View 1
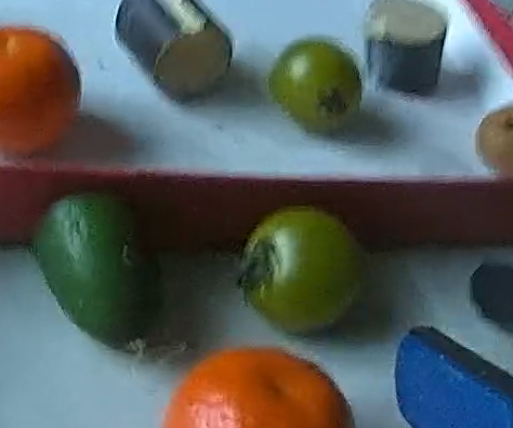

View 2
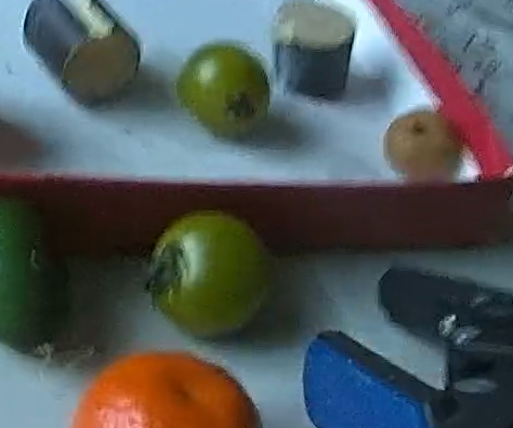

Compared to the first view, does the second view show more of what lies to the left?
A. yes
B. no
B. no
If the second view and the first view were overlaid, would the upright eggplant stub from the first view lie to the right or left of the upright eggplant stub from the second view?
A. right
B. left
A. right
